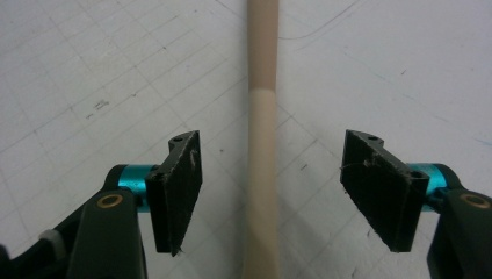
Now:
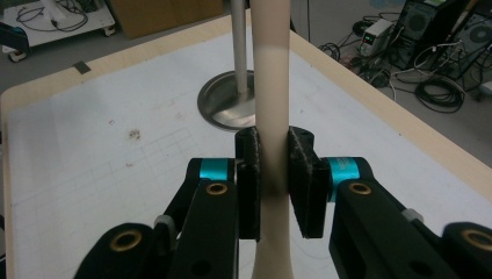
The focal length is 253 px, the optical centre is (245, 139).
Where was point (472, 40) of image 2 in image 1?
out of view
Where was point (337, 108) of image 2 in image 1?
out of view
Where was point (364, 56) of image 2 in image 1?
out of view
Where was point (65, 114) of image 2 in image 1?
out of view
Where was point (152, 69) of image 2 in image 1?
out of view
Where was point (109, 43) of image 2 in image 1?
out of view
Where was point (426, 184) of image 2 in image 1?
out of view
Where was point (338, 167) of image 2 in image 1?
on the gripper
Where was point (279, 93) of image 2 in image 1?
moved
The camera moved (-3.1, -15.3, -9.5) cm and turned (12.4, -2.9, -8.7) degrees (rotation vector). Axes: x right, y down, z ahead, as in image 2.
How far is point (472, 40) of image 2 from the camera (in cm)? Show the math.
In image 1: out of view, so can't triangulate
Depth by eye ~ 123.3 cm
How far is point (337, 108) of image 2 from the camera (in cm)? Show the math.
In image 1: out of view, so can't triangulate
Depth by eye ~ 40.9 cm
